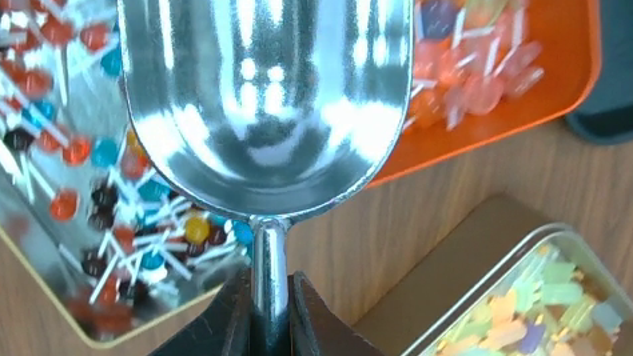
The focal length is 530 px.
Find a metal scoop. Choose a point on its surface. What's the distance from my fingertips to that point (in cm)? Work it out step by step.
Where the fingertips would meet: at (271, 280), depth ≈ 14.9 cm
Metal scoop: at (267, 3), depth ≈ 10.8 cm
Forward = object depth - fingertip depth = 10.8 - 14.9 = -4.1 cm
Right of the fingertips ≈ 0.0 cm
Down from the fingertips ≈ -6.2 cm
Straight-line distance = √(forward² + right² + down²) = √((-4.1)² + 0.0² + (-6.2)²) = 7.4 cm
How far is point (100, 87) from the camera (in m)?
0.27
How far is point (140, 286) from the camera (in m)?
0.31
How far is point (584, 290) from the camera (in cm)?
37.9
